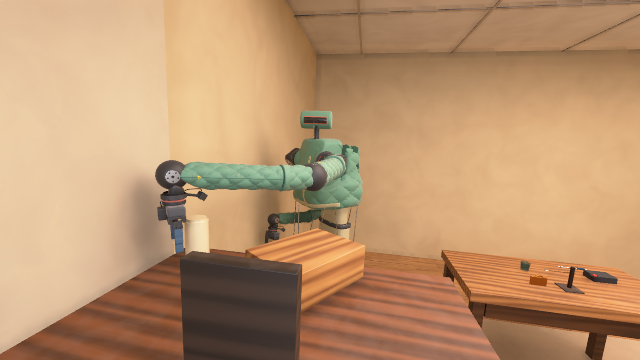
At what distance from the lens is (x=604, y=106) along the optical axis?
3037 mm

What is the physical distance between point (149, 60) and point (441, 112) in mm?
3323

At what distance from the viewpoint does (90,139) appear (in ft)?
2.12

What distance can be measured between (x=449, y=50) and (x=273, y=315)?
370.4 centimetres

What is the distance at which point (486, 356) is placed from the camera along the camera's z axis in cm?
50.8

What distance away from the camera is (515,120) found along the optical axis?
3216 millimetres

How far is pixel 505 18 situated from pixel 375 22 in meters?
1.14

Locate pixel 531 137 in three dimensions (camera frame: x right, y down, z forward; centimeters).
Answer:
(258.9, -52.0, 321.1)

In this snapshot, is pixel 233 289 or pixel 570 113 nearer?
pixel 233 289

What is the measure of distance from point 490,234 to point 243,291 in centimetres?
391.0

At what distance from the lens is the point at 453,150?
11.115 ft

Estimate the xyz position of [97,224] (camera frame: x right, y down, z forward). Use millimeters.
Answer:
(-574, 115, 677)

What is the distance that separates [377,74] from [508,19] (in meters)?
1.42

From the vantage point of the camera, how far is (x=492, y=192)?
3375 millimetres

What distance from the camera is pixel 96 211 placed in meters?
0.67

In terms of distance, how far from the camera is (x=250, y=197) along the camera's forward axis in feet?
5.80

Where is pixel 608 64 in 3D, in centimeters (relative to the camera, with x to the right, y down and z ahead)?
(327.2, -131.0, 297.6)

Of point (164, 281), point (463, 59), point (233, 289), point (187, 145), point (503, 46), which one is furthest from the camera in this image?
point (463, 59)

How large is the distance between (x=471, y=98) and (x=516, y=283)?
7.937 feet

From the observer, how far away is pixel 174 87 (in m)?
1.02

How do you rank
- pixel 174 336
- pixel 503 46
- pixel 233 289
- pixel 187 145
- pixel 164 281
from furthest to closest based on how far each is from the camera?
pixel 503 46
pixel 187 145
pixel 164 281
pixel 174 336
pixel 233 289

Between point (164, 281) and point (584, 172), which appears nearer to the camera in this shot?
point (164, 281)

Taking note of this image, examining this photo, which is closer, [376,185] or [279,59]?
[279,59]
